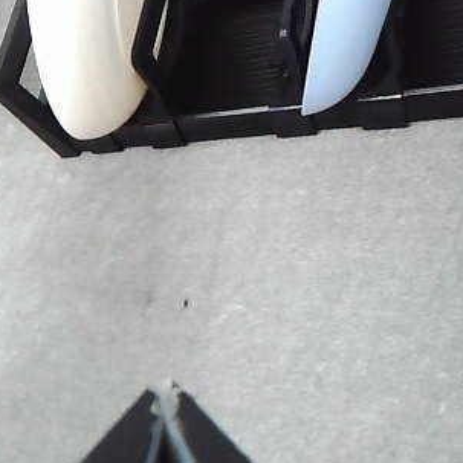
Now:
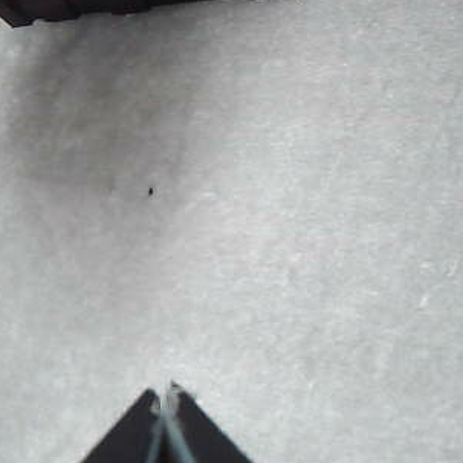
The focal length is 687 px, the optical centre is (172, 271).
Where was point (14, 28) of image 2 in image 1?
[64, 158]
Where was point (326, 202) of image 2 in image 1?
[348, 316]
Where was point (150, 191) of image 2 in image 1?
[185, 303]
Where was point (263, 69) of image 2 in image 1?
[288, 197]
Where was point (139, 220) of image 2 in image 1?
[175, 330]
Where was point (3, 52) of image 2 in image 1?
[54, 179]
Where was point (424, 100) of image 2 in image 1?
[433, 226]
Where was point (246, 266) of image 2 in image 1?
[275, 374]
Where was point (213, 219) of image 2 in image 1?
[244, 329]
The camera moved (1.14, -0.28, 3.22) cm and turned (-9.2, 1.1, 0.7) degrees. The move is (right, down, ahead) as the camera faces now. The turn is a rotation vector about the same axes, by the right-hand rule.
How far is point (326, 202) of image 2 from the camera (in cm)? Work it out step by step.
Match in image 1: (348, 316)
Lens distortion: small
Corrected for the turn = (348, 316) rotated by (9.2, -1.1, -0.7) degrees = (334, 203)
Disparity in x = 334 - 326 = 8 px, too small to triangulate
Depth by eye: about 31.4 cm
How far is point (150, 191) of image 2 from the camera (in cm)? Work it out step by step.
Match in image 1: (185, 303)
Lens distortion: small
Corrected for the turn = (185, 303) rotated by (9.2, -1.1, -0.7) degrees = (172, 192)
Disparity in x = 172 - 150 = 22 px
Pixels from centre = 172 - 172 = 0 px
Depth = (focal length * move right - pixels from centre * move ahead) / disparity = (687 * 1.14 - 0 * 3.22) / 22 = (783.18 - 0) / 22 = 783.18 / 22 = 35.6 cm
